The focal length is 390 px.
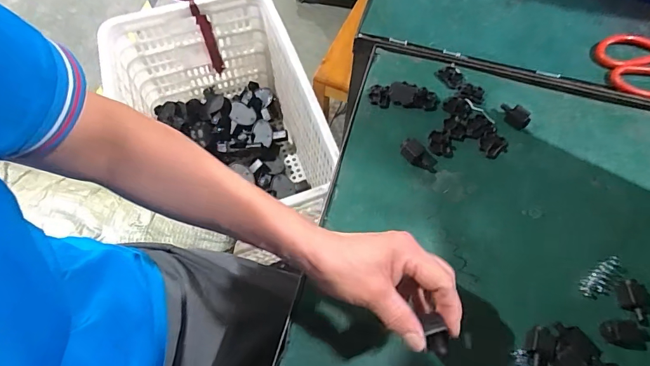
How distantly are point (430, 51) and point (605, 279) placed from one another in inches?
12.90

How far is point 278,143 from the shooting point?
118.6cm

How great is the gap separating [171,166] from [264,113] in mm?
892

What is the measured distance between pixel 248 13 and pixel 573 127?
85.2cm

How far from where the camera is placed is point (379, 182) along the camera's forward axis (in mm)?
438

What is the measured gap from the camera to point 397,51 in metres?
0.52

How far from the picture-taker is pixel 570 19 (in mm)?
557

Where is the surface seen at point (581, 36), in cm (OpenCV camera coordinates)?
(34.7, -19.9, 53.8)

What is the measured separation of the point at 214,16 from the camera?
1.01m

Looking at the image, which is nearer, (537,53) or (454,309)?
(454,309)

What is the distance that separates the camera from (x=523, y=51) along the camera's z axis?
53.0 cm

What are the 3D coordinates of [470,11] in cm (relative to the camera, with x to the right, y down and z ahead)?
(21.1, -24.9, 57.0)

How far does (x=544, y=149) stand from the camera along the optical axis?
465mm

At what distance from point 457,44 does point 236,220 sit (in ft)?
1.33

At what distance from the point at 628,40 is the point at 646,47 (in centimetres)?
2.2

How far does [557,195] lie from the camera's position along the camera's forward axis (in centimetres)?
43.5

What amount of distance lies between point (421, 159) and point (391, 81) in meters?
0.12

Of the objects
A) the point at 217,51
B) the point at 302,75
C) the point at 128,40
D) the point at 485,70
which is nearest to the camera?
the point at 485,70

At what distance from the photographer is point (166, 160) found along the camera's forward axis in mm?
320

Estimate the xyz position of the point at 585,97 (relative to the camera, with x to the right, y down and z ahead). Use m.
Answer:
(0.326, -0.107, 0.498)

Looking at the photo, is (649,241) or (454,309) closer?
(454,309)

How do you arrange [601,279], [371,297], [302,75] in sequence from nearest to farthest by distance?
[371,297] < [601,279] < [302,75]
